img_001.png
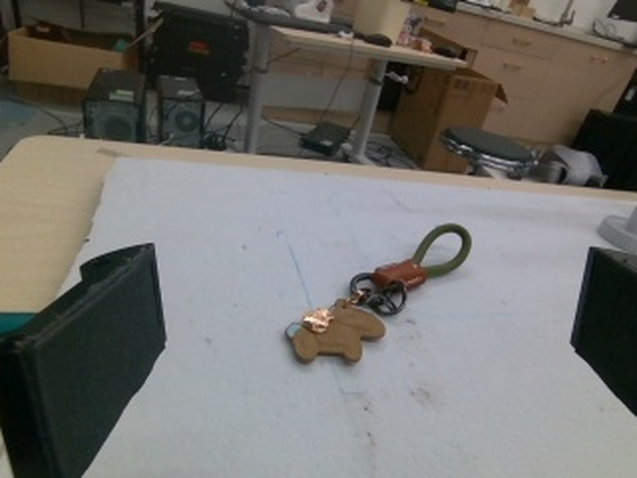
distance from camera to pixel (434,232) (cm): 33.1
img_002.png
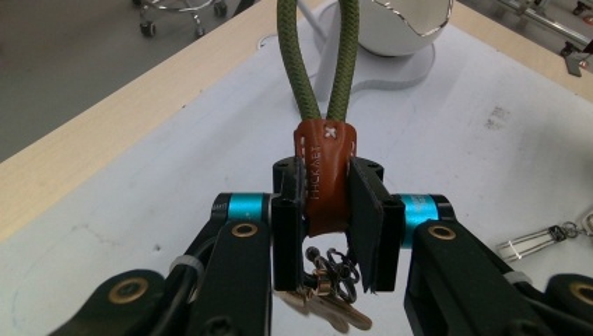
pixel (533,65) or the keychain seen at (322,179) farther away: pixel (533,65)
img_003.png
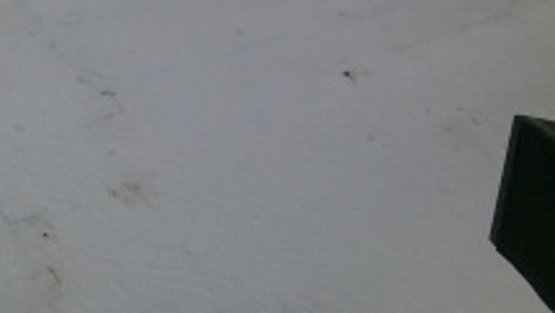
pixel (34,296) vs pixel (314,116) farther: pixel (314,116)
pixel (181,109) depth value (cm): 23.4
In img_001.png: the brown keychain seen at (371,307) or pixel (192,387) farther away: brown keychain seen at (371,307)
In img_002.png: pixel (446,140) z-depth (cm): 35.9
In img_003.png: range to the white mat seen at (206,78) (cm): 25.2
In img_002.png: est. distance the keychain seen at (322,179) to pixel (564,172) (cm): 42.2
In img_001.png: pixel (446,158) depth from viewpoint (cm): 245.9
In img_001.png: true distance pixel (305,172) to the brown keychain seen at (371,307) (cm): 20.0
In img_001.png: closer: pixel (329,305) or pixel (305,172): pixel (329,305)
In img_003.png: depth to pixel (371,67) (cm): 28.5
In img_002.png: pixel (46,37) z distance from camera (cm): 116.1
